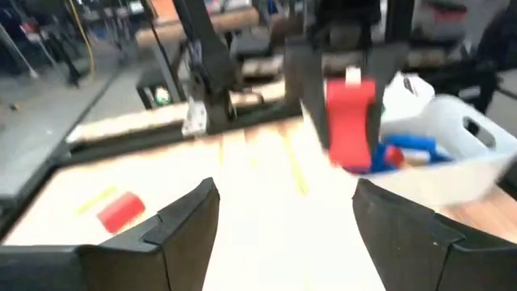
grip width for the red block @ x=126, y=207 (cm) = 3.7
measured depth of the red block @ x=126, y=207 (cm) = 38.8
